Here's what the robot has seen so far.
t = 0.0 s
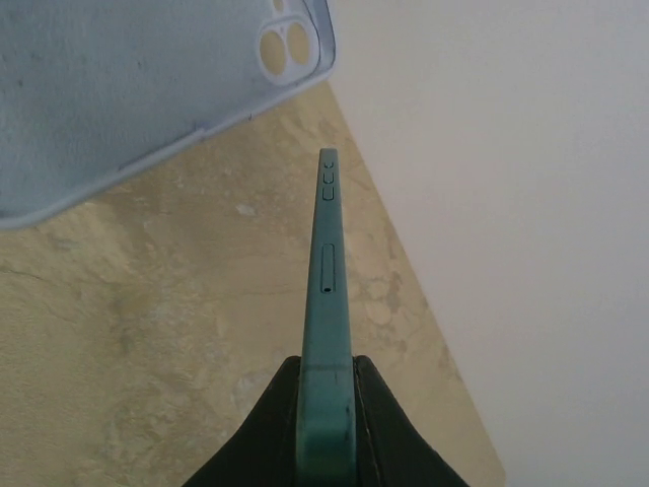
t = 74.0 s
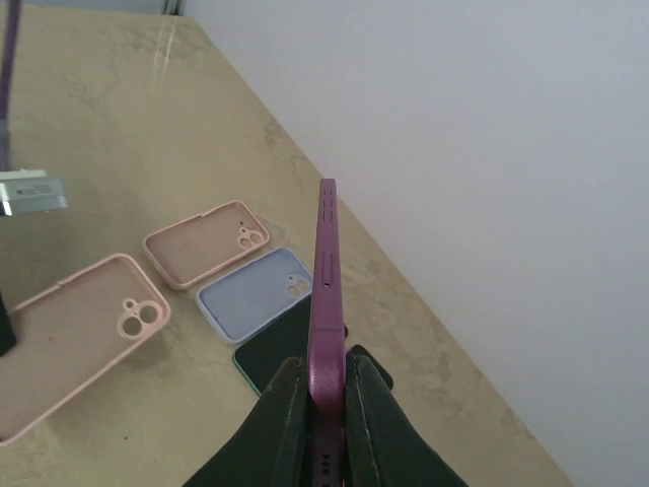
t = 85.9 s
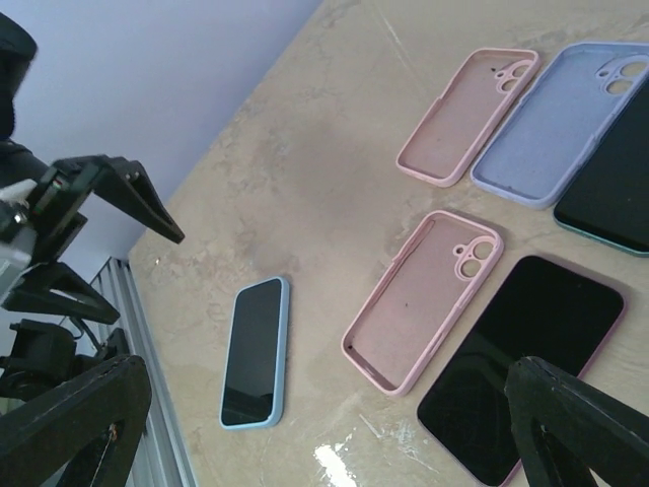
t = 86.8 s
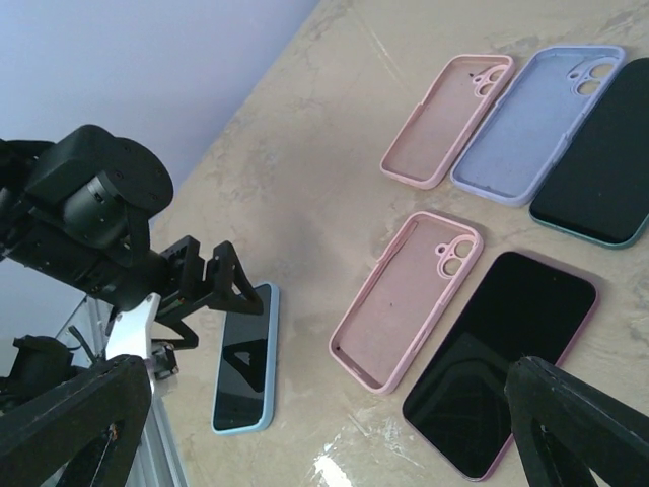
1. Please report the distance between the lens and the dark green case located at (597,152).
28.2 cm
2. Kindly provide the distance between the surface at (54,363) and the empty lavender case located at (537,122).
58.6 cm
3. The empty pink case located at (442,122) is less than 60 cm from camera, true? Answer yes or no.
yes
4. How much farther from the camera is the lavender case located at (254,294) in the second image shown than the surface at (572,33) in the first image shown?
18.5 cm
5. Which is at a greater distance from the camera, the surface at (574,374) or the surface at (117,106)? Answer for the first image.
the surface at (574,374)
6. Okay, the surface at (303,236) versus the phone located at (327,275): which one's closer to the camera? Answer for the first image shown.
the phone located at (327,275)
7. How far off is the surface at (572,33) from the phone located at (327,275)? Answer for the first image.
31.6 cm
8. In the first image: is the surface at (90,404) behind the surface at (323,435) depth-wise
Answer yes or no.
yes
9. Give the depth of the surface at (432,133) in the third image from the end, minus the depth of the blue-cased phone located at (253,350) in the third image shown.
12.0 cm
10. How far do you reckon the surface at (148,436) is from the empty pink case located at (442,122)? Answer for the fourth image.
48.6 cm
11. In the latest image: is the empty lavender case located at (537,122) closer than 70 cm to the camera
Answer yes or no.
yes
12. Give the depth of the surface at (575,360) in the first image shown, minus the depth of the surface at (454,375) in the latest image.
13.5 cm
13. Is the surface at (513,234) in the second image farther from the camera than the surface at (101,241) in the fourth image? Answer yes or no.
yes
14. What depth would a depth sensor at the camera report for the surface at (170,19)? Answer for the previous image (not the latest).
65.4 cm
